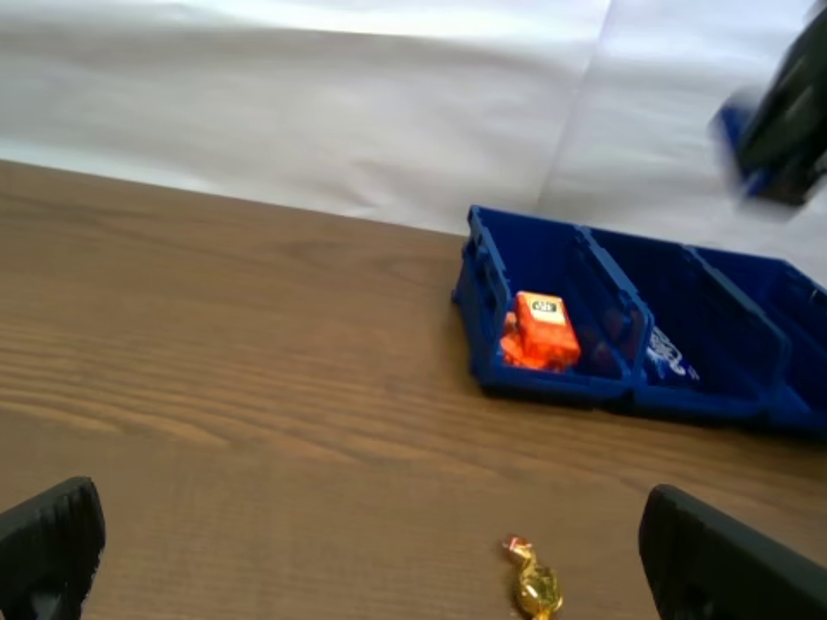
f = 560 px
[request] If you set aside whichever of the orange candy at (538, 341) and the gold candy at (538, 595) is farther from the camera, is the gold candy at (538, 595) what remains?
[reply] Yes
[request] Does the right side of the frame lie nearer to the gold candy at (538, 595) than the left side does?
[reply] Yes
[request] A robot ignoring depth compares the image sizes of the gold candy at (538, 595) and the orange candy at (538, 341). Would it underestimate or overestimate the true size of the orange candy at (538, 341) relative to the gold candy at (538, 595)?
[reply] Underestimate
